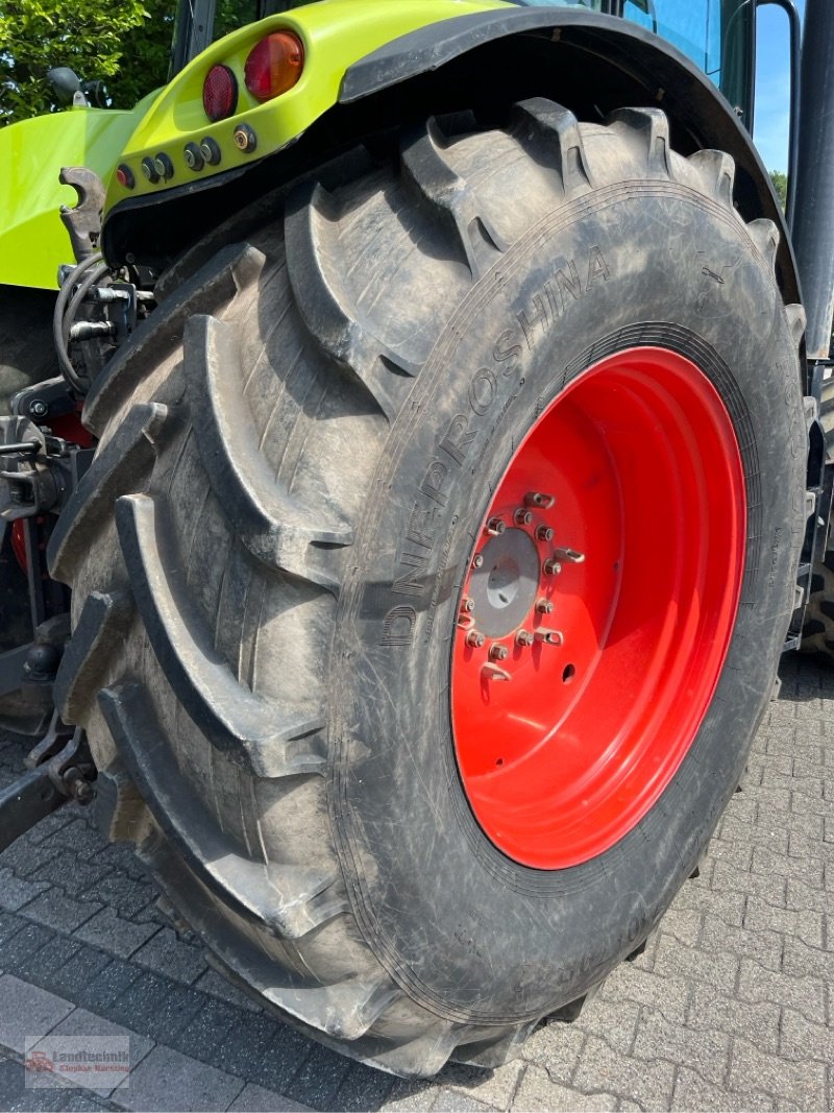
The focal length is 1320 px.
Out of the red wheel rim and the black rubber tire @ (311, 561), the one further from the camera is the red wheel rim.
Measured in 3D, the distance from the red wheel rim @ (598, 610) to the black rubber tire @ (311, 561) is 1.22 metres.
